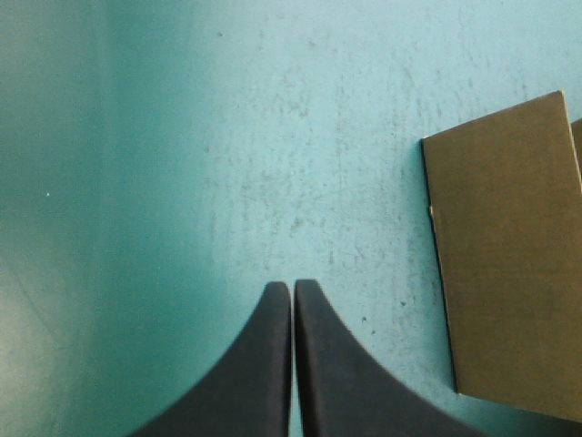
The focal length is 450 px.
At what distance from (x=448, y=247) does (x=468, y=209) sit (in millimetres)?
30

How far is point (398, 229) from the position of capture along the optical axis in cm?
31.7

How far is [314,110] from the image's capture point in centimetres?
31.7

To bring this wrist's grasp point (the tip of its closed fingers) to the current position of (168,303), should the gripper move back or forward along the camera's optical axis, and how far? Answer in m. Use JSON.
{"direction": "forward", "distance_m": 0.156}

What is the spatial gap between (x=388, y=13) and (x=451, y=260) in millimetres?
190

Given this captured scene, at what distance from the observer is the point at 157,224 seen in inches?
11.09

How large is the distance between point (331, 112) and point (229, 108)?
0.072 m

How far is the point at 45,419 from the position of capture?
25.2 centimetres

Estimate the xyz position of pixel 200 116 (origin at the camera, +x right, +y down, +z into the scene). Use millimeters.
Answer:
(-58, -53, 299)

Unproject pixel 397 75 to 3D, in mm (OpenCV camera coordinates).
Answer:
(82, -90, 336)

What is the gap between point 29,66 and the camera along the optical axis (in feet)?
0.927

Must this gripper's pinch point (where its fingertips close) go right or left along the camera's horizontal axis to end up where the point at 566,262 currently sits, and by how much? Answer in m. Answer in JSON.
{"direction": "right", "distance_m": 0.146}

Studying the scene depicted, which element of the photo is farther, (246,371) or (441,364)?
(441,364)

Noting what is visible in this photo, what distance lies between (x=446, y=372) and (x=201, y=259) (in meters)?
0.181

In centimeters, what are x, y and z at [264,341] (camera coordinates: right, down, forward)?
(-0.4, 2.8, 8.6)

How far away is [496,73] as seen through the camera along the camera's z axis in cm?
35.5

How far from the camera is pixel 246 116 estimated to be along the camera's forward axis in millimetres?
306

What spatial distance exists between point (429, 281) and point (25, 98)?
0.288 metres

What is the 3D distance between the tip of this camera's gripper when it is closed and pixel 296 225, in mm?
181

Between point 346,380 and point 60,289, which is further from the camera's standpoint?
point 60,289

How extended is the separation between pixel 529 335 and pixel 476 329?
0.124 ft

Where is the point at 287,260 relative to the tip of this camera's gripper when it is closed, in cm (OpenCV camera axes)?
(-0.1, 1.1, 17.5)

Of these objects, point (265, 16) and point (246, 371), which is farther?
point (265, 16)

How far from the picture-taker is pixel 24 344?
256 mm

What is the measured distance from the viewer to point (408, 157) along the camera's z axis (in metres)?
0.328
